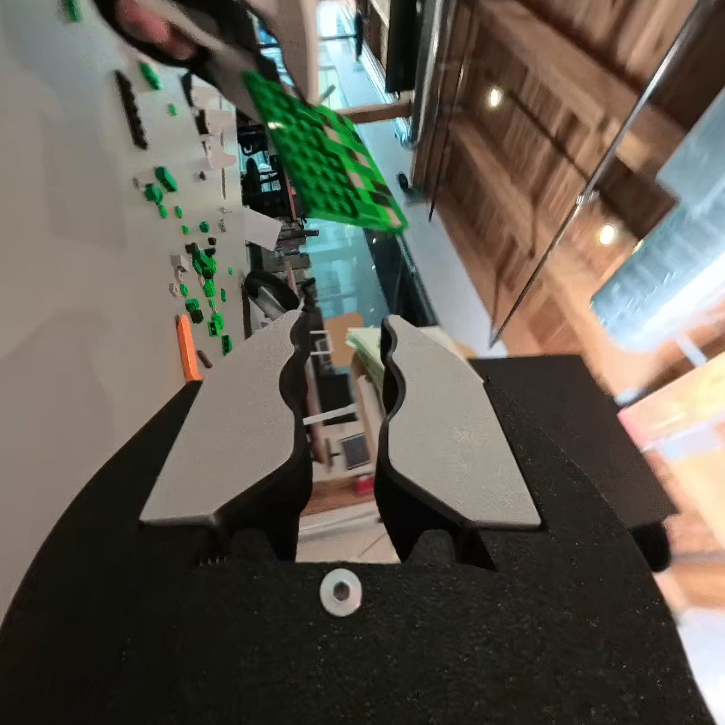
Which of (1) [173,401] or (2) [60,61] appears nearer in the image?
(1) [173,401]

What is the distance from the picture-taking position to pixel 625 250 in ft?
9.949

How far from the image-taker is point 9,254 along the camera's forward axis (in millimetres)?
125

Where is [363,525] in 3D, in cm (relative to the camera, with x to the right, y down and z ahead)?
(-1.2, 155.3, 352.5)

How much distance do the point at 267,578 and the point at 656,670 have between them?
52mm

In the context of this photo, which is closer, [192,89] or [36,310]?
[36,310]

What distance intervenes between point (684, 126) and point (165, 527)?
3542 mm

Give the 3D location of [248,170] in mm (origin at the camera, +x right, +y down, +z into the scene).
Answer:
(-1181, -1959, 3502)

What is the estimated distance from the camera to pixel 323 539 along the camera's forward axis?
355.4 cm

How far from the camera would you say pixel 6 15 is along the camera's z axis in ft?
0.457

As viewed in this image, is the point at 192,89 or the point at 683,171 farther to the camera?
the point at 683,171

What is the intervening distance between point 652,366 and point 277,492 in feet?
11.964

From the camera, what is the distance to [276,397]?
87 millimetres

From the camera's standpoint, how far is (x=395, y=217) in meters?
0.160

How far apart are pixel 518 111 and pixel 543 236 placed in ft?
4.903

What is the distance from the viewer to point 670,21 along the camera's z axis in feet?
7.670

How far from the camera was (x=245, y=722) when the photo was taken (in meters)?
0.040
